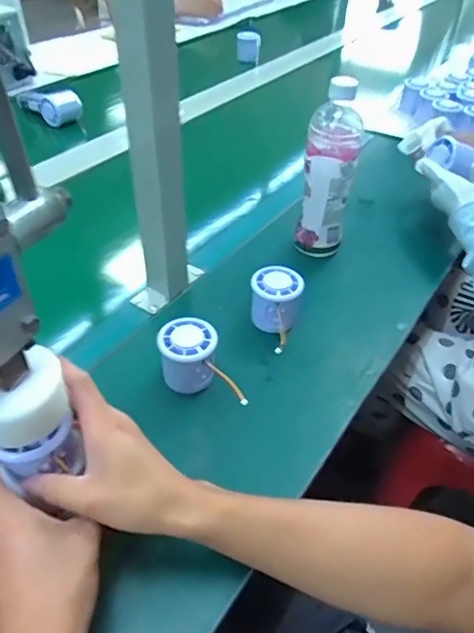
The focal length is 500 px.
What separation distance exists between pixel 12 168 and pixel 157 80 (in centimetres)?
19.8

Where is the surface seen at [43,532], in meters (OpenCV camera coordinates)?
(-0.123, 0.137, 0.318)

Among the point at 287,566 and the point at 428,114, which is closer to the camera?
the point at 287,566

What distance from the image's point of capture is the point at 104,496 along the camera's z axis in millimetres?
332

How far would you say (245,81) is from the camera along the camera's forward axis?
1.434 m

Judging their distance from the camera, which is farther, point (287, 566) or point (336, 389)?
point (336, 389)

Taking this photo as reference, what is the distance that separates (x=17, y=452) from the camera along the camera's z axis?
33.6cm

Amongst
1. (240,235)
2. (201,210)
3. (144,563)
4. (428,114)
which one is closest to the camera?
(144,563)

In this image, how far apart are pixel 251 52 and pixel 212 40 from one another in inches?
14.66

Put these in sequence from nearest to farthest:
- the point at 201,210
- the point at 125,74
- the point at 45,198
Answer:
the point at 45,198, the point at 125,74, the point at 201,210

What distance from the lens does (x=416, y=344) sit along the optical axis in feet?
2.459

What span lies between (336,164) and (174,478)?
1.339 feet

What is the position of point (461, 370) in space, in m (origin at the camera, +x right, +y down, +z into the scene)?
(0.318, 0.076, 0.707)

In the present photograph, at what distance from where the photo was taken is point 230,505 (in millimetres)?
350

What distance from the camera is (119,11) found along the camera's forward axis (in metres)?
0.413

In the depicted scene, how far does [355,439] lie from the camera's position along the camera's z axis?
102.4 centimetres

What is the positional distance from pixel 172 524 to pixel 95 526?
5.1 centimetres

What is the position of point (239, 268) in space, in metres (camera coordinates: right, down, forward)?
(0.003, -0.060, 0.630)

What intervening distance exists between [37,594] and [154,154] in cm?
37.4

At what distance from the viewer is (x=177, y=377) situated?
50.4 cm

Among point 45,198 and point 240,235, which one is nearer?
point 45,198

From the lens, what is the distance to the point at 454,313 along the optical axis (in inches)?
33.42

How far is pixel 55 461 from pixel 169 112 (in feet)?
1.048
